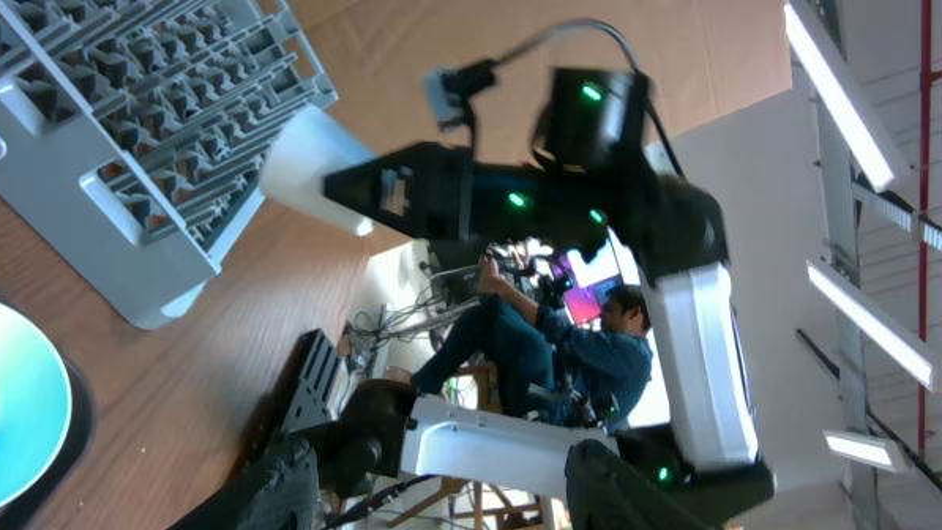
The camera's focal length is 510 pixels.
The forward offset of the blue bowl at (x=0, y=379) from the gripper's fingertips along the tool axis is 7 inches.
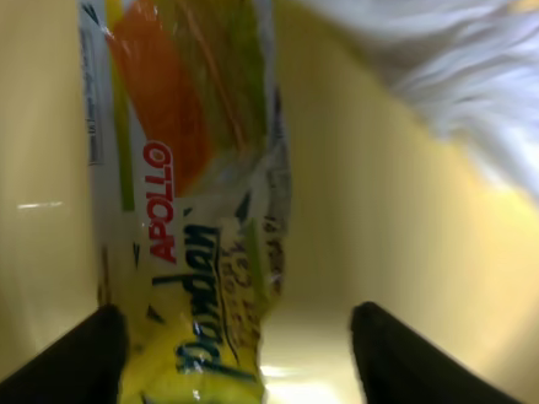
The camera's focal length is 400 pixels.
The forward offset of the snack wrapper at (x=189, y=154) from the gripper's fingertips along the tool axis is 1 inch.
